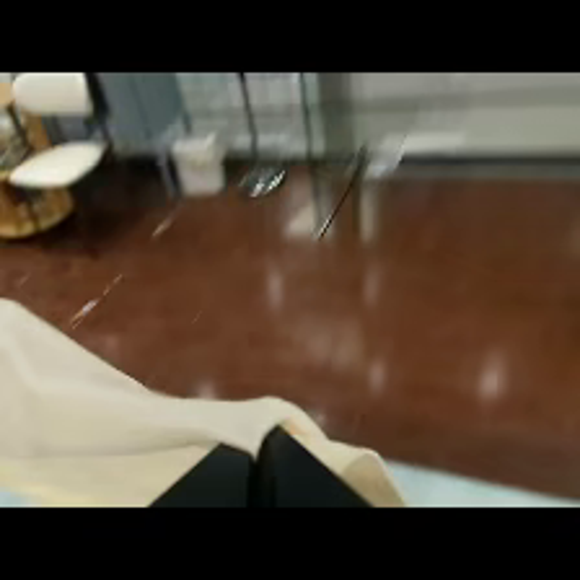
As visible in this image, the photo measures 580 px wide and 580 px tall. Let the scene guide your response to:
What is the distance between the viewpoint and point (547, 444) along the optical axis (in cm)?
198.4

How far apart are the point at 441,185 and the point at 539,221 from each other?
58.5cm

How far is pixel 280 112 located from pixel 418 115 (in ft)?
2.535

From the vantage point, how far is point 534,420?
81.41 inches

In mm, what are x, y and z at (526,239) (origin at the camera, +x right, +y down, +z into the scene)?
(1318, -397, 2851)

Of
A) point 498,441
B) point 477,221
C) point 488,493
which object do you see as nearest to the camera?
point 488,493

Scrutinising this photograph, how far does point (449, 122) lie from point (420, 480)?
9.543 feet

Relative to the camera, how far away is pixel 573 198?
302.7 centimetres

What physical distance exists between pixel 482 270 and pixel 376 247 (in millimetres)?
530

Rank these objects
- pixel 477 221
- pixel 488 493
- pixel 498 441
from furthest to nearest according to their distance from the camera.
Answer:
1. pixel 477 221
2. pixel 498 441
3. pixel 488 493

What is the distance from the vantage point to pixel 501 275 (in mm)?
2688

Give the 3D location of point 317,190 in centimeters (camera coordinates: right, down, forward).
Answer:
(38.5, -77.8, 349.3)

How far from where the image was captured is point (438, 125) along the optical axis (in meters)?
3.268

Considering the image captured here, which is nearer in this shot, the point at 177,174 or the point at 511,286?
the point at 511,286

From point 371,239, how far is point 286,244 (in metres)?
0.448

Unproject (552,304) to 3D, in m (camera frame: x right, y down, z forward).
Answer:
(1.264, -0.076, 2.499)

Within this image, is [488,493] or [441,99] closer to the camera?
[488,493]

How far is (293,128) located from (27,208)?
1.664 m

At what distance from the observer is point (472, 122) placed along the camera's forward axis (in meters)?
3.212

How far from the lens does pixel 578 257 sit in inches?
106.03

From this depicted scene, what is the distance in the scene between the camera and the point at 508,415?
2.102 metres

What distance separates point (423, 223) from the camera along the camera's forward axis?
10.111ft
